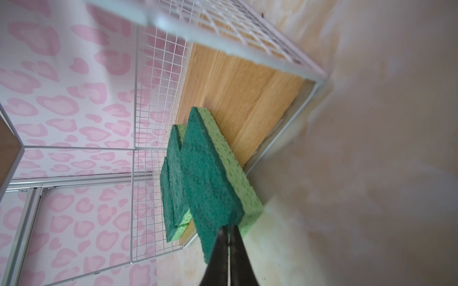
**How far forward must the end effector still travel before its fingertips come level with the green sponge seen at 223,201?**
15 mm

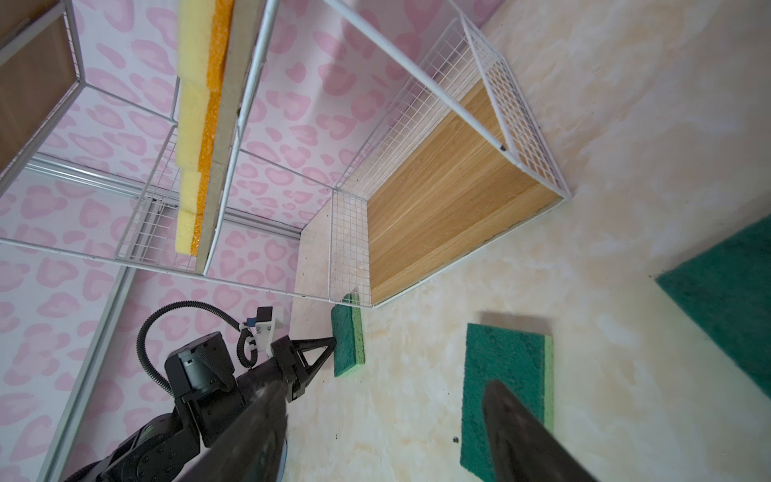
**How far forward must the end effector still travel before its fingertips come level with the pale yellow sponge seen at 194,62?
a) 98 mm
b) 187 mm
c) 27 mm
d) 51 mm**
a)

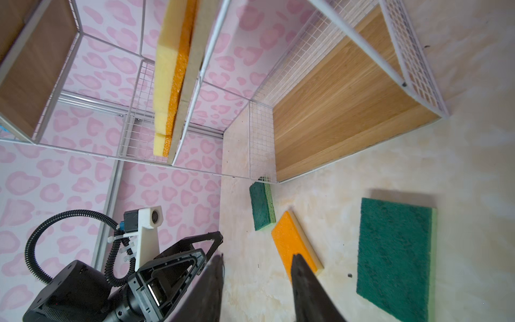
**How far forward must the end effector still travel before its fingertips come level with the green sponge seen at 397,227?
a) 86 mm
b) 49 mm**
a)

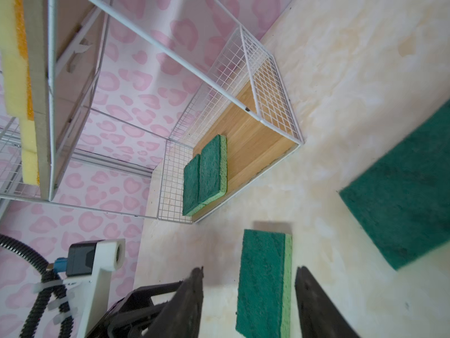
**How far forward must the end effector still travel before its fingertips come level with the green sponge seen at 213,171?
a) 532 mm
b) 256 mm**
b)

